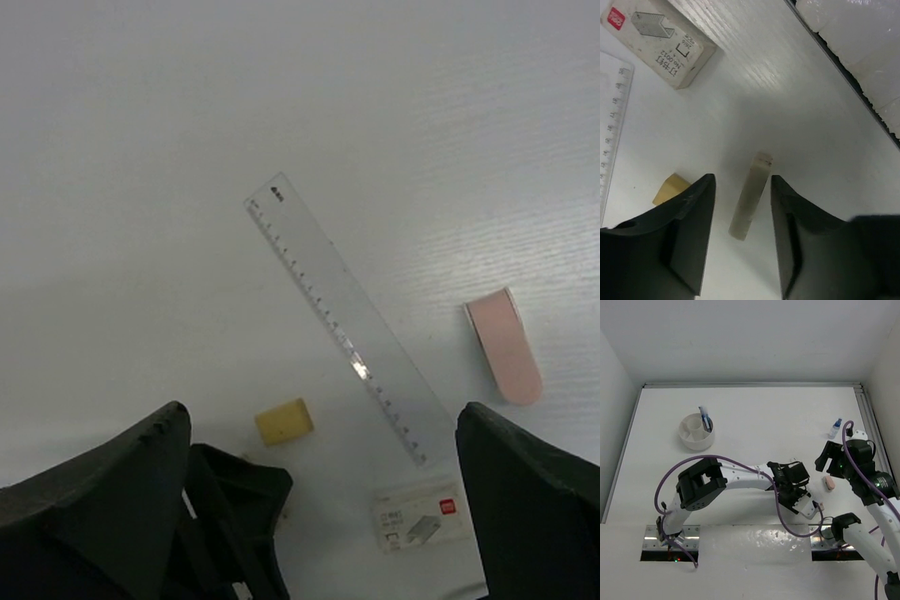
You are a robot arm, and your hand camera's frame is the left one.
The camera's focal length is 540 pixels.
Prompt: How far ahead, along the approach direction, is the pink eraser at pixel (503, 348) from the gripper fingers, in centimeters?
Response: 10.0 centimeters

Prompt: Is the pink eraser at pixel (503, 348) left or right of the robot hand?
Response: right

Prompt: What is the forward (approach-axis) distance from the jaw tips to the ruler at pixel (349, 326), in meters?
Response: 0.146 meters

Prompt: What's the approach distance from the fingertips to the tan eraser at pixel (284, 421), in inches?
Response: 4.0 inches

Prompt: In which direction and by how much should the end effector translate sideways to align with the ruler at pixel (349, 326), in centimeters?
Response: 1.6 centimeters to the right

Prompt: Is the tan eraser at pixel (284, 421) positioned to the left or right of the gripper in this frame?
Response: left

